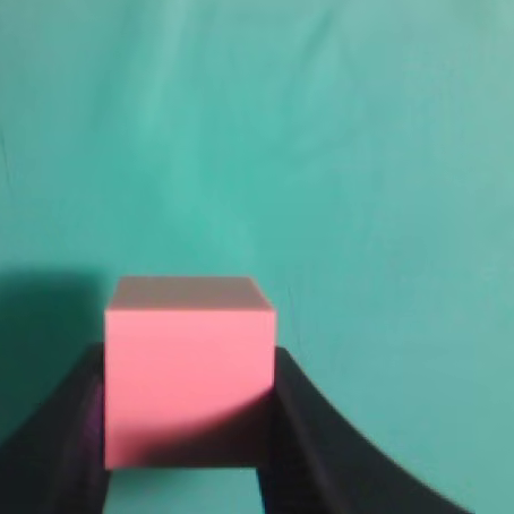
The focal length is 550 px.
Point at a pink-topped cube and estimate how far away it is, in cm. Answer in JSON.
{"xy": [189, 339], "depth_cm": 9.9}
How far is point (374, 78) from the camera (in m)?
0.180
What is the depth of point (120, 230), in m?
0.208
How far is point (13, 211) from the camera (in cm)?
21.7
